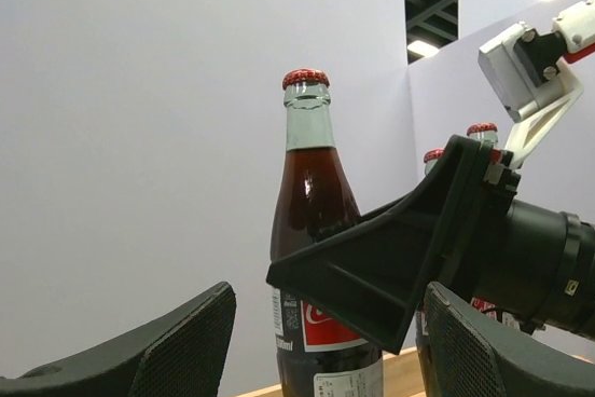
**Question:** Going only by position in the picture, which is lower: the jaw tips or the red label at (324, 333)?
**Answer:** the red label at (324, 333)

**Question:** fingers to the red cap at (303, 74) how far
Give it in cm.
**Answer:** 15.1 cm

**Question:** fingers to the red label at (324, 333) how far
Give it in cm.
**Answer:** 7.7 cm

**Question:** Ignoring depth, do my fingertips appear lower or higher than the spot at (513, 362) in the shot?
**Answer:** higher

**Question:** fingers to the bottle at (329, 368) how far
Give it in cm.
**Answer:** 8.7 cm

